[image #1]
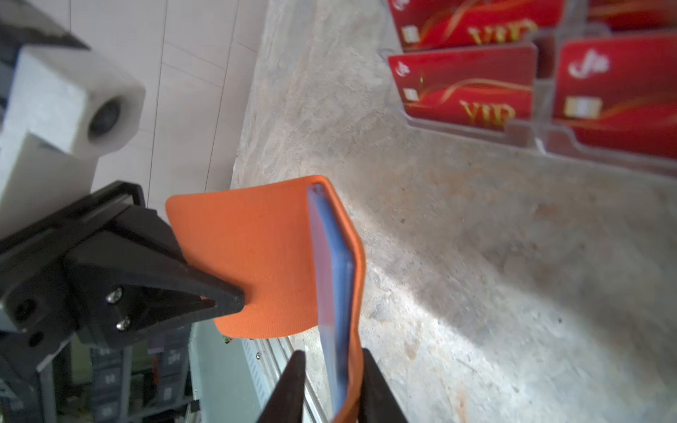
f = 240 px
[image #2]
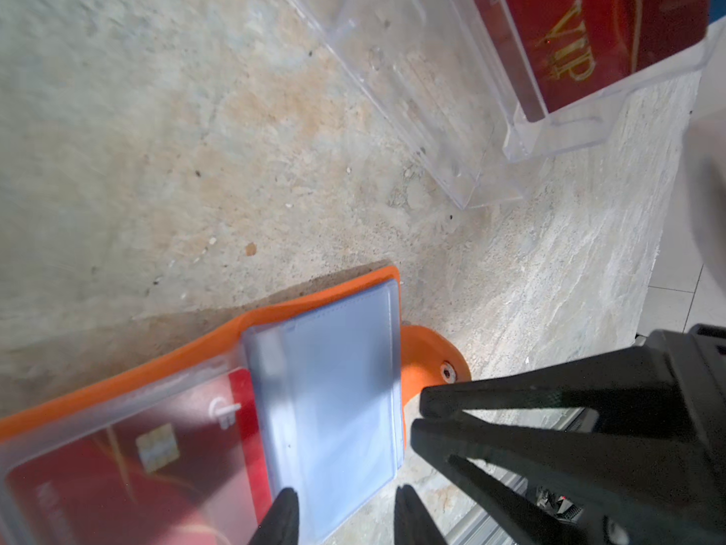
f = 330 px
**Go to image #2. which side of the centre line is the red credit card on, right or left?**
left

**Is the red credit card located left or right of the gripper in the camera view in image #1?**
right

